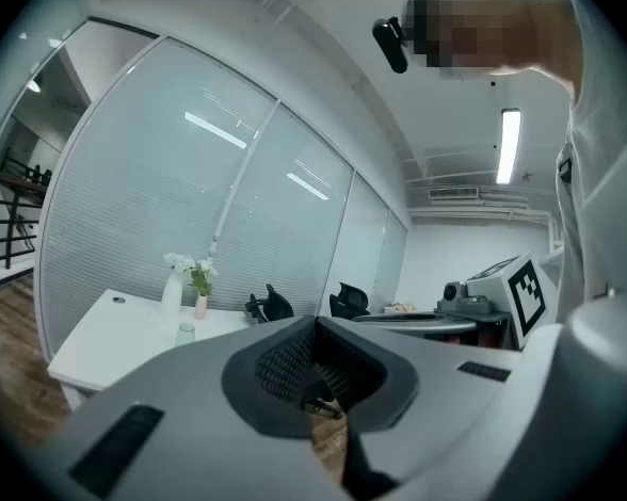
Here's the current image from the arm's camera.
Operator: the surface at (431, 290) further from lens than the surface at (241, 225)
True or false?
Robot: True.
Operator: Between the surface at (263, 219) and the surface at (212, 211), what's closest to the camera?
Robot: surface at (212, 211)
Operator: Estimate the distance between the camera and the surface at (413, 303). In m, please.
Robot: 2.75
